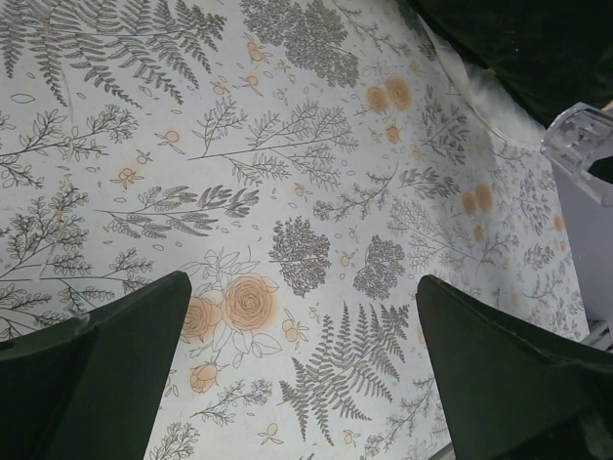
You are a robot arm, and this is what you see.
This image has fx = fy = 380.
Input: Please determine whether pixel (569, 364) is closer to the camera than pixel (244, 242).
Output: yep
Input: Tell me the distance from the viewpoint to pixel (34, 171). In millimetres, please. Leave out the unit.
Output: 210
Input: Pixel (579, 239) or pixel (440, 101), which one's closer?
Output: pixel (440, 101)
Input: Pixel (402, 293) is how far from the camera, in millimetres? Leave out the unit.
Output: 366
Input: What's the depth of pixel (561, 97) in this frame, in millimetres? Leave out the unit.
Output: 506
